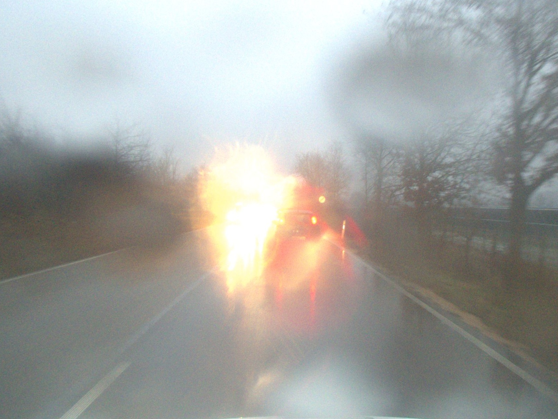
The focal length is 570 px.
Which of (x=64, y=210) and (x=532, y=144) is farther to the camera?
(x=64, y=210)

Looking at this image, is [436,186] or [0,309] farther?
[436,186]

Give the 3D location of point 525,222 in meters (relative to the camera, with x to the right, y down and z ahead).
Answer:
(6.20, 0.30, 13.99)

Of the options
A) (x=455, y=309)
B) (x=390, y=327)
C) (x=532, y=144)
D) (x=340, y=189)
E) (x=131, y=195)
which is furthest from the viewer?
(x=340, y=189)

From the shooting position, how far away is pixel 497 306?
9.14 meters

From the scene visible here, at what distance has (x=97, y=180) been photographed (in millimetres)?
31092

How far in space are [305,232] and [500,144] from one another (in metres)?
6.80

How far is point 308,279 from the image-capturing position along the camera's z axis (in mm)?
19076

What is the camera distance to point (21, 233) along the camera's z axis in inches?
782

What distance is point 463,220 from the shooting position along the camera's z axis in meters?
22.2

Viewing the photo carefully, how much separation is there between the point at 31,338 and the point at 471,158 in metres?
23.0

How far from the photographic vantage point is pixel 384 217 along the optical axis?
38439 millimetres

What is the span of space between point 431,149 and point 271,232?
1139 cm

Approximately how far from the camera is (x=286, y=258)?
19162 mm

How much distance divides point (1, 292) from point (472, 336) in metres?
7.93

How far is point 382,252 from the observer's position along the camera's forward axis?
63.8ft

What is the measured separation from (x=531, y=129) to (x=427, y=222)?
14659 millimetres

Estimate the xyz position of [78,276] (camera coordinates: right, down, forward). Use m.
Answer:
(-4.31, 1.37, 12.34)

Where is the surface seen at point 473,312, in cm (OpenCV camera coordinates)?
(300, 152, 865)

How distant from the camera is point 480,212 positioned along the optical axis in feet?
70.4

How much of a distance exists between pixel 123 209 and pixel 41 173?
10842 millimetres

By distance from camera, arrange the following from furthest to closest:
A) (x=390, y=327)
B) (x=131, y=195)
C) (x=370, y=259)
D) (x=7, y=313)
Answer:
1. (x=131, y=195)
2. (x=370, y=259)
3. (x=7, y=313)
4. (x=390, y=327)

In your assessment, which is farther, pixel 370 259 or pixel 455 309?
pixel 370 259
